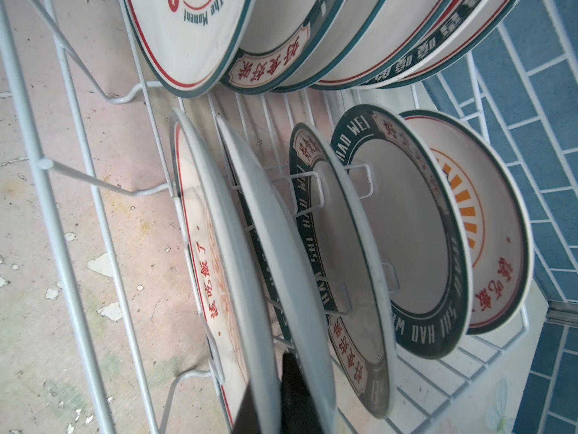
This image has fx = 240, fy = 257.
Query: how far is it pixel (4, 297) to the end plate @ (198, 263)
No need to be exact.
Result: 0.13 m
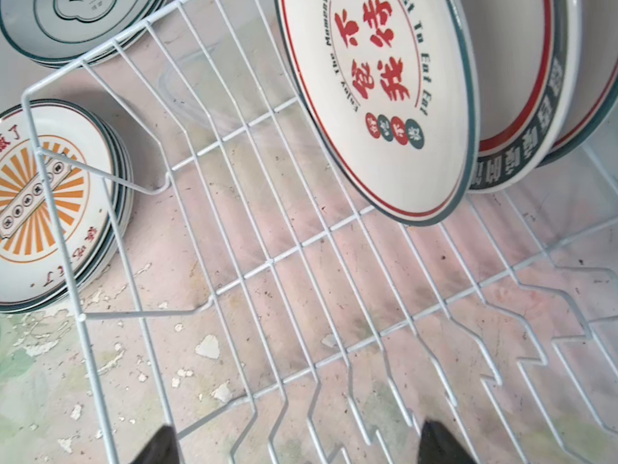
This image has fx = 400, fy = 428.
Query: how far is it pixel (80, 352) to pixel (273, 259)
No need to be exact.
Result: 0.20 m
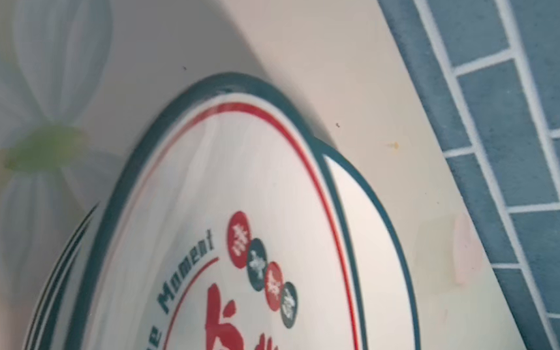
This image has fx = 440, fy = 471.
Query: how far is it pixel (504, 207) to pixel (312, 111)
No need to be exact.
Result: 0.23 m
